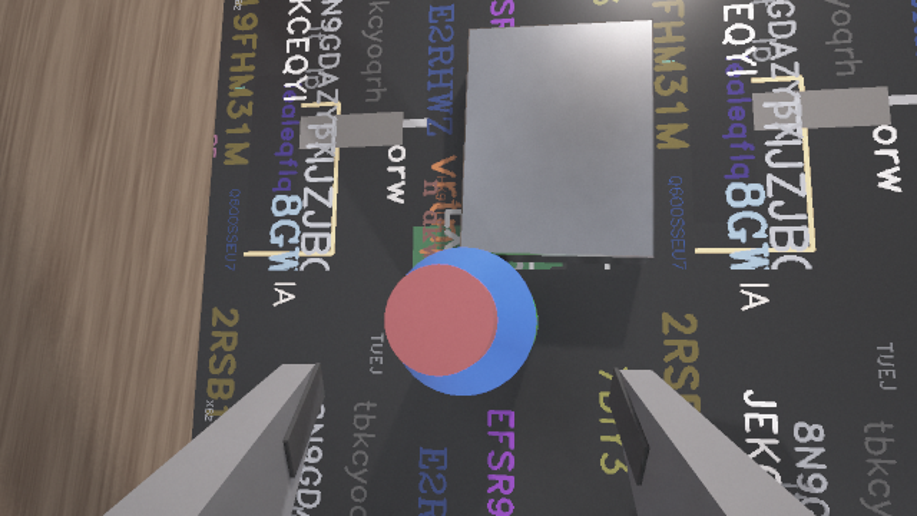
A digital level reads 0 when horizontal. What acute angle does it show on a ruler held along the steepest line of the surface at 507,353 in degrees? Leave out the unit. 65
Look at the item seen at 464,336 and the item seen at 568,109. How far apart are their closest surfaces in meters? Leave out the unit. 0.006
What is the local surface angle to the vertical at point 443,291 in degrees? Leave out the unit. 90
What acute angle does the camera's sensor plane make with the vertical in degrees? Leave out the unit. 78
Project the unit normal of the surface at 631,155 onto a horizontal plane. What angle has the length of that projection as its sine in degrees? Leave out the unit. 0
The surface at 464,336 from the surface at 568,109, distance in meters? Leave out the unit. 0.152
